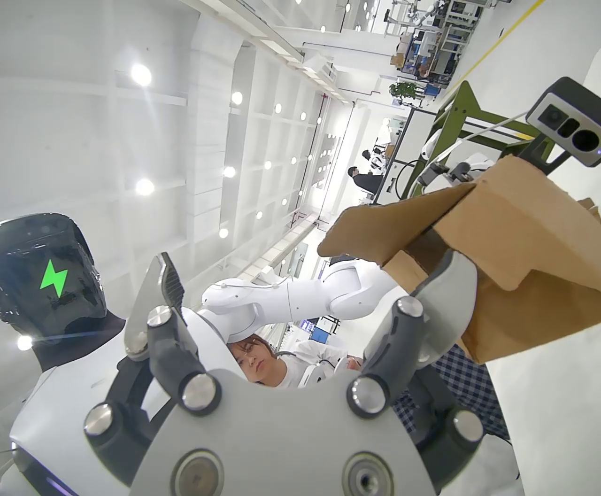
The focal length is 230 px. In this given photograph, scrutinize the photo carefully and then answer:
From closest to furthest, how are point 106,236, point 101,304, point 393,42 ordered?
point 101,304
point 106,236
point 393,42

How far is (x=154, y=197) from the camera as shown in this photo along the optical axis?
4.041 metres

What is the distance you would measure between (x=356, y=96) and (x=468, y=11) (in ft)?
10.923

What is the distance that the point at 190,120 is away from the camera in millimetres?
4107

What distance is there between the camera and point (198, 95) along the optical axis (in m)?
3.958

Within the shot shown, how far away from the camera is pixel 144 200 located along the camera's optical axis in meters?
3.923

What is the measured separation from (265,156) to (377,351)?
5.817 metres

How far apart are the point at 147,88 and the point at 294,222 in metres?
4.801

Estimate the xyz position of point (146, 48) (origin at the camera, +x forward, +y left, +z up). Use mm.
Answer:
(3246, 2269, 2873)

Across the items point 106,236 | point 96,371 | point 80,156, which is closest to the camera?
point 96,371

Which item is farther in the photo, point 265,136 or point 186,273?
point 265,136

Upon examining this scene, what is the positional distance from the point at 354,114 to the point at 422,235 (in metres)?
7.018

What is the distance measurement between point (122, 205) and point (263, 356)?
13.349ft

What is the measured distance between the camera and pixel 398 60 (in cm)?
404.8

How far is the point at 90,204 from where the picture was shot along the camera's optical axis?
328.4 centimetres

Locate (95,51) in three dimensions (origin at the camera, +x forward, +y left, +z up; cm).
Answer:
(270.6, 263.4, 243.6)

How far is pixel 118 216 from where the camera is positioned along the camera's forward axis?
144.10 inches

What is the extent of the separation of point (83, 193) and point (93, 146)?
0.698 metres

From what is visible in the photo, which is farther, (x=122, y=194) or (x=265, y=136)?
(x=265, y=136)

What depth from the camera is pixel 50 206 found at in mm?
2856

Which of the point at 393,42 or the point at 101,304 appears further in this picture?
the point at 393,42

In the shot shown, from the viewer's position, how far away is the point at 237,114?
4754 mm

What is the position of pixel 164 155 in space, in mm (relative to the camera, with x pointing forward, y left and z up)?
(3999, 2332, 1432)
